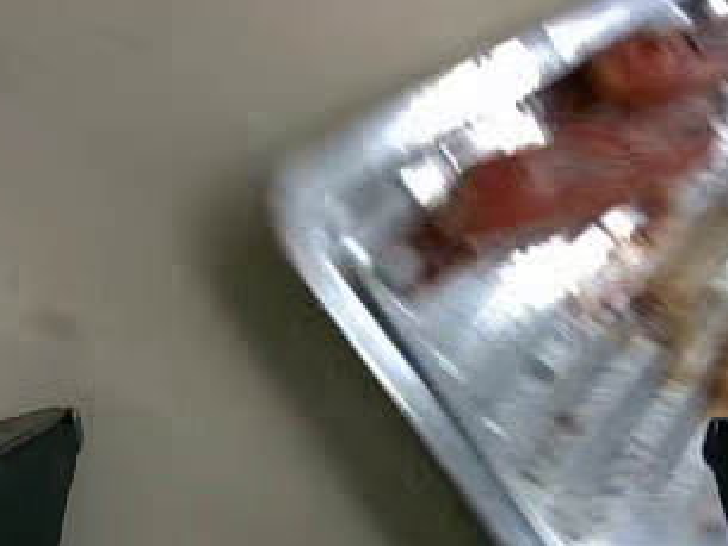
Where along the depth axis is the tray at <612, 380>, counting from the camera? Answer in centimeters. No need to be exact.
Approx. 20 centimeters
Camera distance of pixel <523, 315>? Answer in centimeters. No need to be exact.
Approx. 19 centimeters
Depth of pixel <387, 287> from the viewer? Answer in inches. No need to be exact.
Approx. 6 inches
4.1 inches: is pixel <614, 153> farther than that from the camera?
Yep
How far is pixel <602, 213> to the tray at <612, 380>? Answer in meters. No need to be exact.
Approx. 0.04 meters
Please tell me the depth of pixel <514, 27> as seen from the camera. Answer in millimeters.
Approx. 238 millimeters
